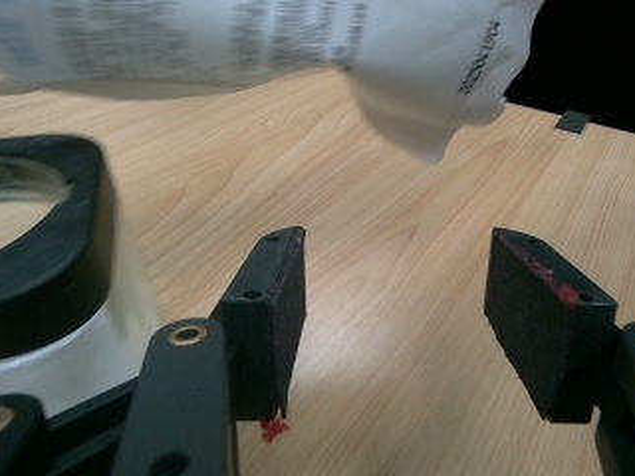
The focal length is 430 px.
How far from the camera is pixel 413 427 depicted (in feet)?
0.465

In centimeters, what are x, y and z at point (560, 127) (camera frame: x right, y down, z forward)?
(19.7, -9.0, 33.0)

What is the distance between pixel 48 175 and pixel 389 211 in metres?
0.167

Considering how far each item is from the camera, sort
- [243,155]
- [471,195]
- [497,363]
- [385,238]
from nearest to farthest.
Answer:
[497,363]
[385,238]
[471,195]
[243,155]

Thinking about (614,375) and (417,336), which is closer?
(614,375)

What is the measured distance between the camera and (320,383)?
15.7 centimetres

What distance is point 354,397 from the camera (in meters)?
0.152

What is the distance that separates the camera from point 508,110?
1.185 feet

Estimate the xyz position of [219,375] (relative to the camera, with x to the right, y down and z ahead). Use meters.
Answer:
(-0.013, 0.019, 0.060)

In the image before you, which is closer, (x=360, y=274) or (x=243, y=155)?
(x=360, y=274)

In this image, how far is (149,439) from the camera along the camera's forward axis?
0.050 metres

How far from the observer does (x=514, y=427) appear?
14.0 cm

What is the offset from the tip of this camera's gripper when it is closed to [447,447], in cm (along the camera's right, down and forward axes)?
(2.3, 6.2, 2.5)

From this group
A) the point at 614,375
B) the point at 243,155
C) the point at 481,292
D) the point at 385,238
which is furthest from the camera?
the point at 243,155

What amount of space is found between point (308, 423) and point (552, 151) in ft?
0.877

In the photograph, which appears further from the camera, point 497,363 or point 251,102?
point 251,102

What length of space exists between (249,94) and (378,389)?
31.0 centimetres

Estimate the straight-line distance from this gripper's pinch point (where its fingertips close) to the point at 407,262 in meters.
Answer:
0.100

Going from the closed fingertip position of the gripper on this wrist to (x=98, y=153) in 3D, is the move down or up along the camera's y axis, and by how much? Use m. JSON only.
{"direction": "up", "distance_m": 0.029}

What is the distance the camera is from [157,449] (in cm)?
4.9

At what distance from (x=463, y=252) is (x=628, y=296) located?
7.8 centimetres

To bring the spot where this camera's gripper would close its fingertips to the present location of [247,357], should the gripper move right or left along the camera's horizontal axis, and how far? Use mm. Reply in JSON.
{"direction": "left", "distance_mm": 32}

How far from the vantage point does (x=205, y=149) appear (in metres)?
0.304

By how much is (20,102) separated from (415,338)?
14.78 inches

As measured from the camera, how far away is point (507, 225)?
23.1 centimetres

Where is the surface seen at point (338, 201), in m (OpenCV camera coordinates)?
(0.013, -0.021, 0.250)

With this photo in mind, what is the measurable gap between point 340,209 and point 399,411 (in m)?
0.125
